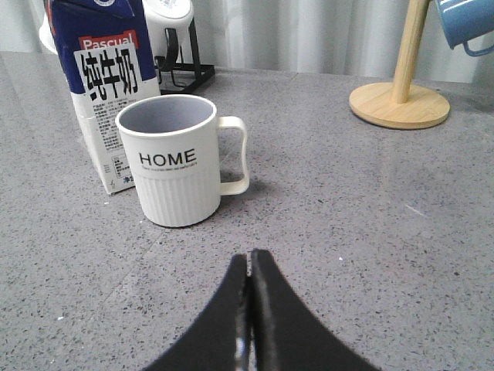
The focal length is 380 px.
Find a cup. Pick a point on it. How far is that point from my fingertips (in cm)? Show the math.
Where the fingertips would meet: at (254, 281), depth ≈ 11.7 cm
Cup: at (172, 133), depth ≈ 28.8 cm
Forward = object depth − fingertip depth = 28.8 − 11.7 = 17.1 cm
Right of the fingertips ≈ -5.8 cm
Down from the fingertips ≈ -6.5 cm
Straight-line distance = √(forward² + right² + down²) = √(17.1² + (-5.8)² + (-6.5)²) = 19.2 cm
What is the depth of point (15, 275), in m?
0.305
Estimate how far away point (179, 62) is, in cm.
72.6
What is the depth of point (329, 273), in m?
0.290
